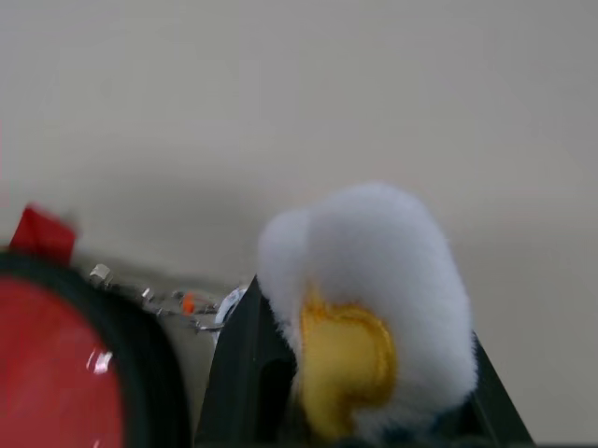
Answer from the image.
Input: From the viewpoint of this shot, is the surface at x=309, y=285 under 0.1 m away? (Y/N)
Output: Y
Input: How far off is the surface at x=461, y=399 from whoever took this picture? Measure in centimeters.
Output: 5.7 cm
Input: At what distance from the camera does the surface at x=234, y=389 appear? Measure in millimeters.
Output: 57 mm
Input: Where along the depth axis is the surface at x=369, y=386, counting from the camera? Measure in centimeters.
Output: 5.7 cm
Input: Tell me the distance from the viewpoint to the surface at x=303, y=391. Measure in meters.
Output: 0.061 m
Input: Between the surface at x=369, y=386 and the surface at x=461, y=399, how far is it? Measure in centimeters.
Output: 1.4 cm
